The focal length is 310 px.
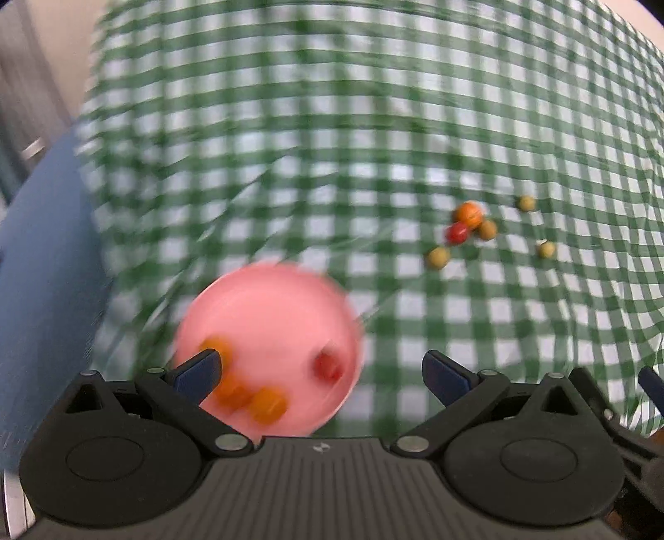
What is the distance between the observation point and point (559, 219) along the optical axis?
0.410m

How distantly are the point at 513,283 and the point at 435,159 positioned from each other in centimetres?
23.3

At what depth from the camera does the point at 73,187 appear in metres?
0.279

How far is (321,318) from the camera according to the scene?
0.341m

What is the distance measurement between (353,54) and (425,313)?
1.357 feet

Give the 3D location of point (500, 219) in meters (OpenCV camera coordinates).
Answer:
(0.279, -0.091, 0.424)

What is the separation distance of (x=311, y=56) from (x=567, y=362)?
0.587 m

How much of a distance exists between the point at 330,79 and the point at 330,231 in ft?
0.846

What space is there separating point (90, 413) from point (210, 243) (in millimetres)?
361

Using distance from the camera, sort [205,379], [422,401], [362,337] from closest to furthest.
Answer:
[205,379], [422,401], [362,337]

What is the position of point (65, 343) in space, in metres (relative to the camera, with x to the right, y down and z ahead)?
(-0.281, 0.072, 0.243)

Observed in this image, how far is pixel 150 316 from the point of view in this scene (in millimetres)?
323

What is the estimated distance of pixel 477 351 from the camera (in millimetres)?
321

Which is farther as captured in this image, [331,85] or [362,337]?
[331,85]

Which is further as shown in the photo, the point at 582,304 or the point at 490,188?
the point at 490,188

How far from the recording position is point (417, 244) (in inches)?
15.90

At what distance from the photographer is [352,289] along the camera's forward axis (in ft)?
1.221

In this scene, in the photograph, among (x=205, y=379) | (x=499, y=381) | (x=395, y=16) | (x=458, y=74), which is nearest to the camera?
(x=499, y=381)

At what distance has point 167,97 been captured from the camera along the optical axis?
1.306 ft

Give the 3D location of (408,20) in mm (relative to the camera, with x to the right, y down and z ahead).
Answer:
(143, -435, 373)

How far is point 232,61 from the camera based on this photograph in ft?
1.317

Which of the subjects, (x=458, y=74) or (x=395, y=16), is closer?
(x=395, y=16)

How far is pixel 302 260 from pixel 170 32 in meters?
0.459
